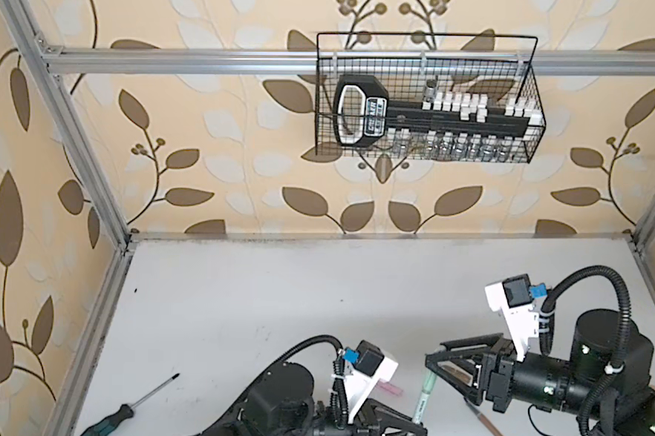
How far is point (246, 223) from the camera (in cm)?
123.7
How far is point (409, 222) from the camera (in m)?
1.237
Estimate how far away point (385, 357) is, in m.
0.634
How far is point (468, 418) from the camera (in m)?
0.954
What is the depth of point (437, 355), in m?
0.637
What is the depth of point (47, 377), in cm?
99.0
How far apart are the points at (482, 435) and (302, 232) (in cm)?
60.0
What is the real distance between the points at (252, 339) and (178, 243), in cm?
32.1
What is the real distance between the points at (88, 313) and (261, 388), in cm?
74.0
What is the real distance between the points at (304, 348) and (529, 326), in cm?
28.2
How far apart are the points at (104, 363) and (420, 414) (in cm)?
65.9
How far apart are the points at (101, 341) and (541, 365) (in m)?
0.842
